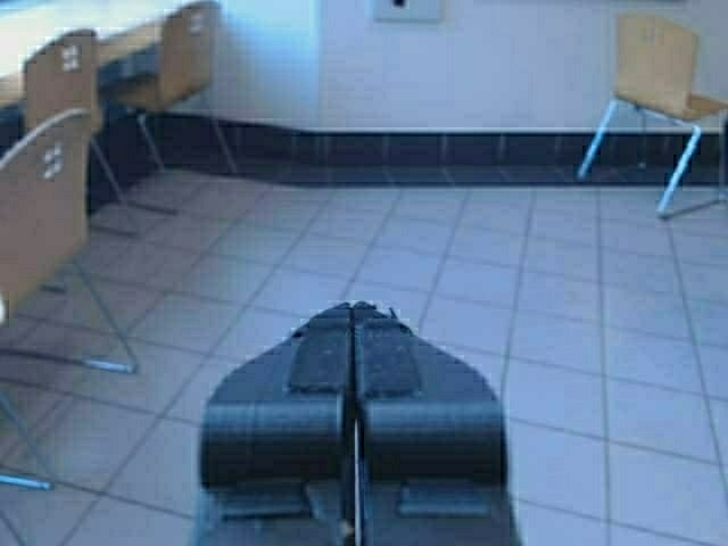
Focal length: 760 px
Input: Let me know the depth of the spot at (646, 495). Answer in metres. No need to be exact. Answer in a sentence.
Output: In this image, the depth of the spot at (646, 495) is roughly 1.8 m.
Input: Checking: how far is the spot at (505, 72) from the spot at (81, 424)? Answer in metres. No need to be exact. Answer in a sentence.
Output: The actual distance between the spot at (505, 72) and the spot at (81, 424) is close to 2.3 m.
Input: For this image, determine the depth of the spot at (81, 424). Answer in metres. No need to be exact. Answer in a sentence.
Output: The scene depth at the spot at (81, 424) is 1.9 m.
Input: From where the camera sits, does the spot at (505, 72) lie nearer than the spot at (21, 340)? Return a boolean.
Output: False
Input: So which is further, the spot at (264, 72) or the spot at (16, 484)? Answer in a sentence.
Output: Given the spot at (264, 72) and the spot at (16, 484), the farther one from the lens is the spot at (264, 72).
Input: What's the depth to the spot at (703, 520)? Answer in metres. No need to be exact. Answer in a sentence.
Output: Measured from the camera, the spot at (703, 520) is 1.7 m away.
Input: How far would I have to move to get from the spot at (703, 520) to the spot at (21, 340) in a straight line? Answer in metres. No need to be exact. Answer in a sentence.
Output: The distance of the spot at (703, 520) from the spot at (21, 340) is about 1.9 m.
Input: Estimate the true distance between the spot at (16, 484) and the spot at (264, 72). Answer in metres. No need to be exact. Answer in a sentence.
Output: The distance of the spot at (16, 484) from the spot at (264, 72) is about 2.1 m.
